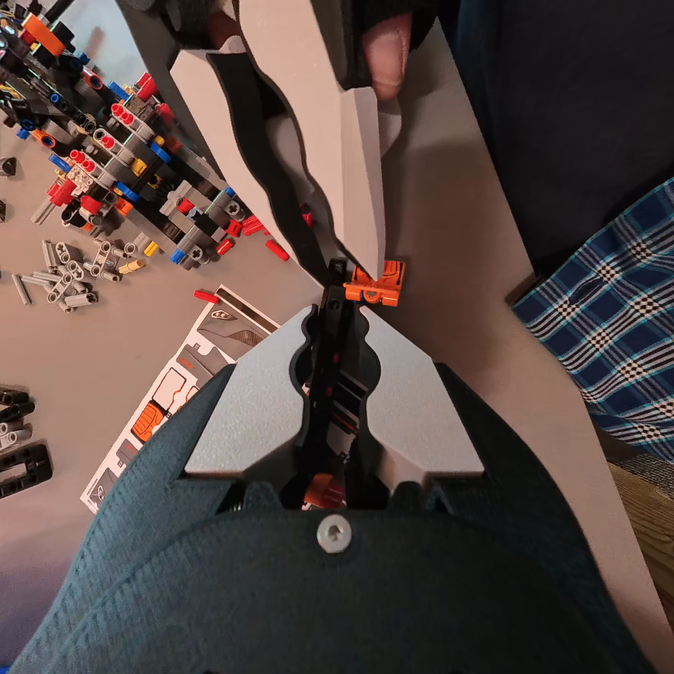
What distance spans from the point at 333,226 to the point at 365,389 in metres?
0.084

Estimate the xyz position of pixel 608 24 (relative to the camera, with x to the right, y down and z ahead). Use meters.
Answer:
(0.099, -0.114, 0.103)

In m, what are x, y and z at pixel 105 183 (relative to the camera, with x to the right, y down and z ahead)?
(-0.121, -0.081, 0.148)

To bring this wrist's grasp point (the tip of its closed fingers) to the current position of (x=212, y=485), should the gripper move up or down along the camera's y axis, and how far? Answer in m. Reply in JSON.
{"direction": "down", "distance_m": 0.047}

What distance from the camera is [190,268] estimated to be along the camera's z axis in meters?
0.165

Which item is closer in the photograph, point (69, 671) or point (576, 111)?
point (69, 671)

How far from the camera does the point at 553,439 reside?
0.442 ft

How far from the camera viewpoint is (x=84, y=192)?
0.161 m

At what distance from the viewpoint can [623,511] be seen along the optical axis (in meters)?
0.128

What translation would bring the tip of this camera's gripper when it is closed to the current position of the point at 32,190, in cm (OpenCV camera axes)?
(-21.3, -8.8, 4.7)

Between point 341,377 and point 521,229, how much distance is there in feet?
0.402

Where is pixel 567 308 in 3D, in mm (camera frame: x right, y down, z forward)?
(101, -13, 124)

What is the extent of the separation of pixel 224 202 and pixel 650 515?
2.345 ft

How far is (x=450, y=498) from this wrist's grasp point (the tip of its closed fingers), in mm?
108

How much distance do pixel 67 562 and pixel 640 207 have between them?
0.344 m

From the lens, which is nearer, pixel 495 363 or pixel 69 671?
pixel 69 671

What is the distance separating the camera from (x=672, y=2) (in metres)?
0.090

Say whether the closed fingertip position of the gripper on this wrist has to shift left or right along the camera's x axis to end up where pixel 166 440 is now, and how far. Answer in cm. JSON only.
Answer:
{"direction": "left", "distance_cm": 4.2}

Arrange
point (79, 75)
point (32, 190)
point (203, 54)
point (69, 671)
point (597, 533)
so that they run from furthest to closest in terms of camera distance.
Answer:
point (32, 190) → point (79, 75) → point (597, 533) → point (203, 54) → point (69, 671)

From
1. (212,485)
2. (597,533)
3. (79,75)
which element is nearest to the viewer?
(212,485)

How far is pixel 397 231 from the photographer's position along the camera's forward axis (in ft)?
0.505

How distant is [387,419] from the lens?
0.075 meters

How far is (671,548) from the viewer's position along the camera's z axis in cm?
38.1

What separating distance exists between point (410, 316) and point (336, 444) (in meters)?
0.079

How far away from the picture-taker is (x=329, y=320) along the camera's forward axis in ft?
0.442

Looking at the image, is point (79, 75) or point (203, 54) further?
point (79, 75)

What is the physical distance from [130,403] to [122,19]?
261mm
